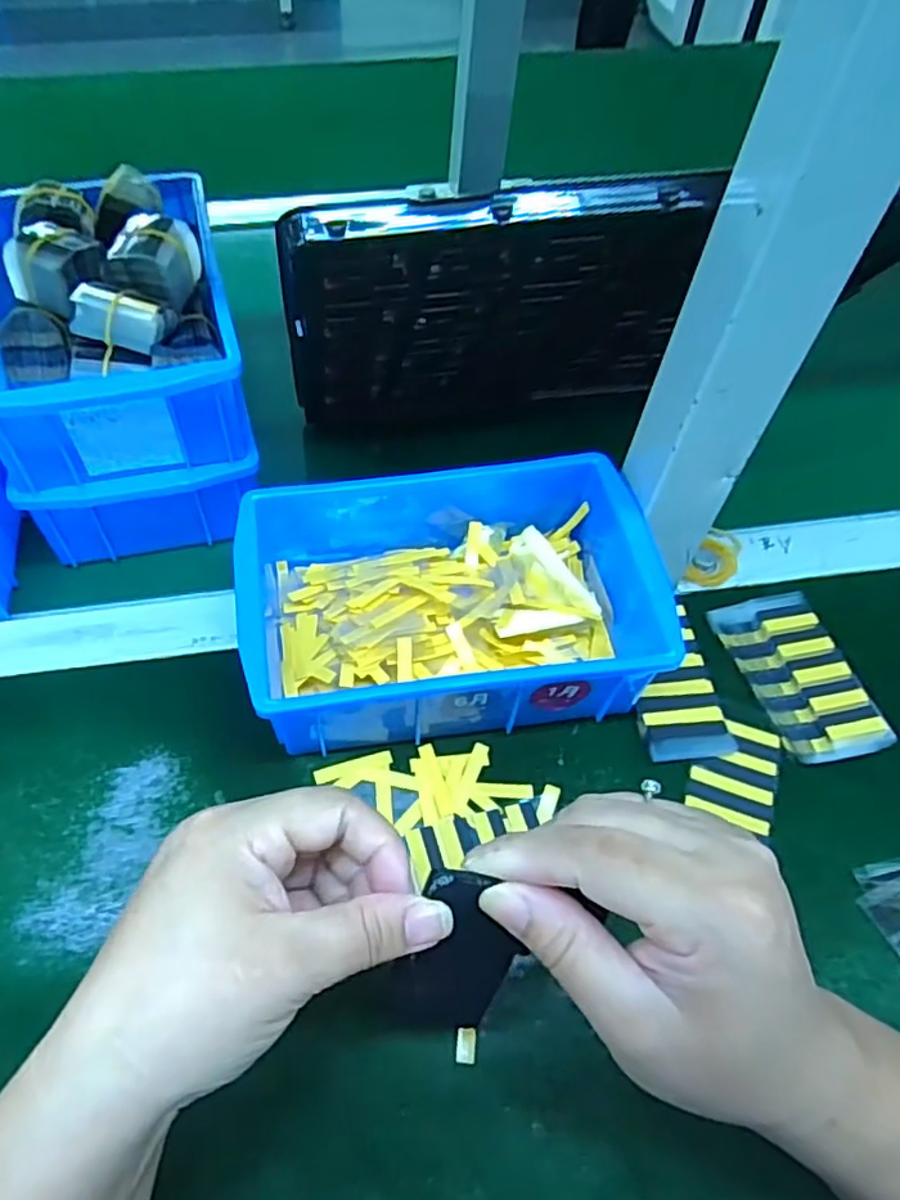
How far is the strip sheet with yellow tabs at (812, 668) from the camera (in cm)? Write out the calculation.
Edges: (751, 599), (850, 760)
True size ≈ 10.0 cm
Size in pixels = sqrt((850 - 751)^2 + (760 - 599)^2) = 189 px
Focal length ≈ 730 px
Depth = focal length * true size / size in pixels = 730 * 10.0 / 189 = 38.6 cm
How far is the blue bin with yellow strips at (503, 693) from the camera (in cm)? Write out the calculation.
Edges: (236, 634), (672, 585)
True size ≈ 23.2 cm
Size in pixels = sqrt((672 - 236)^2 + (634 - 585)^2) = 439 px
Depth = focal length * true size / size in pixels = 730 * 23.2 / 439 = 38.6 cm
